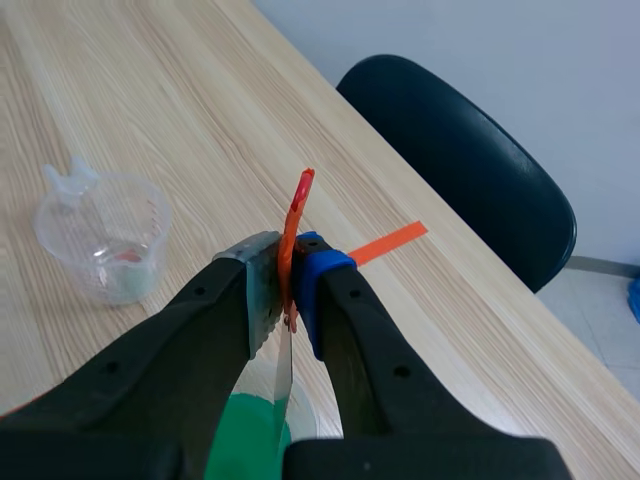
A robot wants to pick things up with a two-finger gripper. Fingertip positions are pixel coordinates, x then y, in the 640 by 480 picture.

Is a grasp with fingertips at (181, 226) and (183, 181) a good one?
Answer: No

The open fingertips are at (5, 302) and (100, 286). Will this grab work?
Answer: No

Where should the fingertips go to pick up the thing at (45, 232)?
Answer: [[9, 254], [99, 254]]

